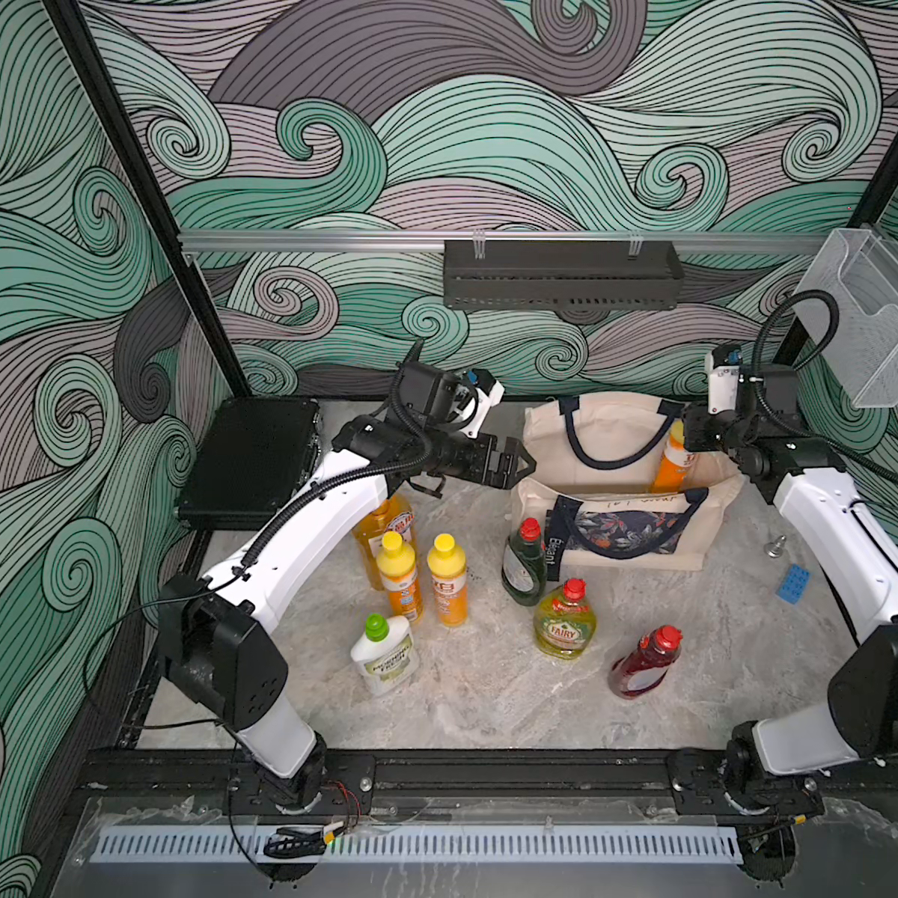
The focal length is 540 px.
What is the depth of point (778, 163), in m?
0.88
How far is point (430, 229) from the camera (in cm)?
97.5
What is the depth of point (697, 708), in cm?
82.0
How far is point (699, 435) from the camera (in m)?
0.76
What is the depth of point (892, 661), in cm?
41.6
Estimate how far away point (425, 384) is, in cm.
60.1
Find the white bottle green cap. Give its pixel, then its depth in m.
(386, 657), 0.747 m
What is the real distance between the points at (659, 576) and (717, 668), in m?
0.17
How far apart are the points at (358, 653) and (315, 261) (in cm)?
70.9
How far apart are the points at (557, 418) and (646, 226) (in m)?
0.39
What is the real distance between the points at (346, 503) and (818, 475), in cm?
47.6
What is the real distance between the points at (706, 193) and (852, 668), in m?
0.78
